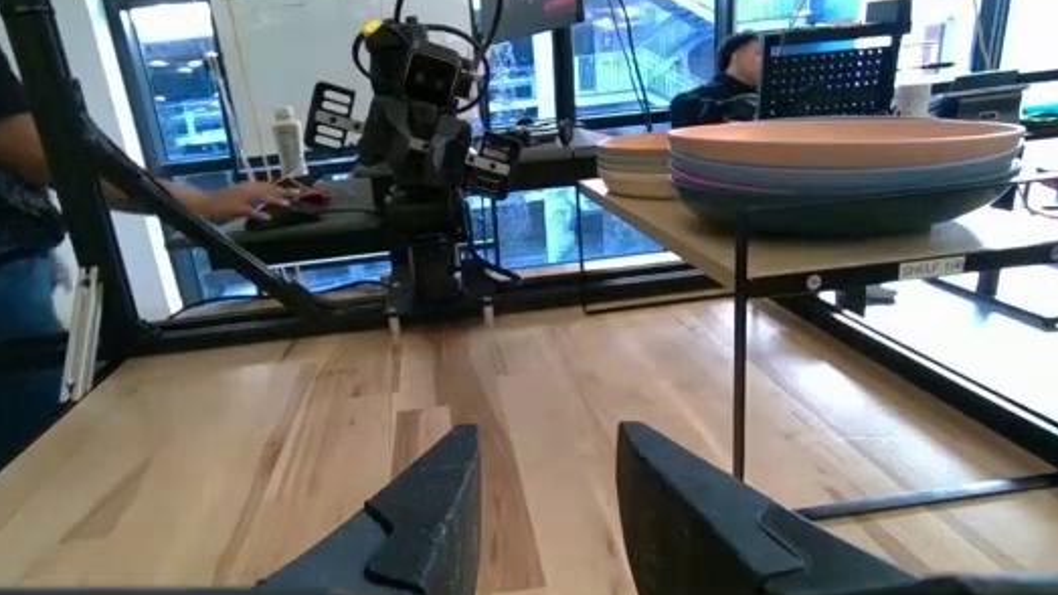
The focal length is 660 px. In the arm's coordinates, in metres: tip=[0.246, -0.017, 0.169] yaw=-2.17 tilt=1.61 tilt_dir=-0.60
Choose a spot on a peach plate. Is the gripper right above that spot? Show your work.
Peach plate: at (878, 146)
Where the gripper would land: below the picture
Gap right in the picture ≈ 0.182 m
Gap up in the picture ≈ 0.236 m
Picture right, in the arm's axes = (cos(yaw), sin(yaw)) = (cos(-2.17), sin(-2.17)) = (-0.564, -0.826)
Picture up, in the arm's axes = (-sin(yaw), cos(yaw)) = (0.826, -0.564)
Move = gap right × picture right + gap up × picture up = 0.182 × (-0.564, -0.826) + 0.236 × (0.826, -0.564) = (0.092, -0.283) m
Target = tip + move = (0.246, -0.017) + (0.092, -0.283) = (0.338, -0.300) m
Distance to move = √(0.092² + (-0.283)²) = 0.298 m
Lined up (within 0.02 m)? 0.298 ≥ 0.02, so no
